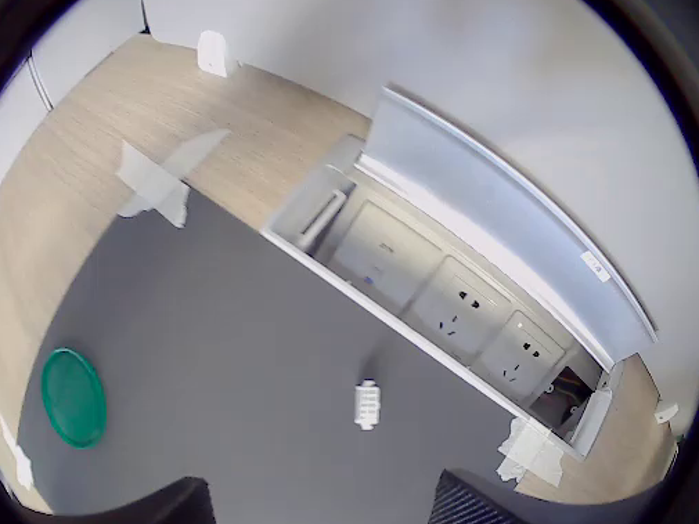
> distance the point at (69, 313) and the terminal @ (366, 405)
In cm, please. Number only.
24.7
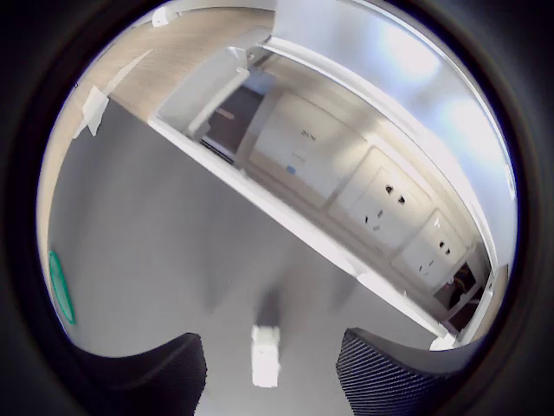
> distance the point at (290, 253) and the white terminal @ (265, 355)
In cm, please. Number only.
4.8
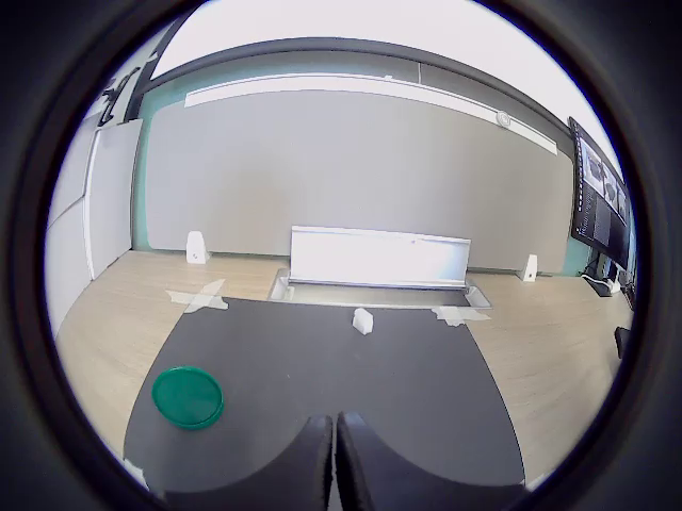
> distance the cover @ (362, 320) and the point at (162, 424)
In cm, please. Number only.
28.6
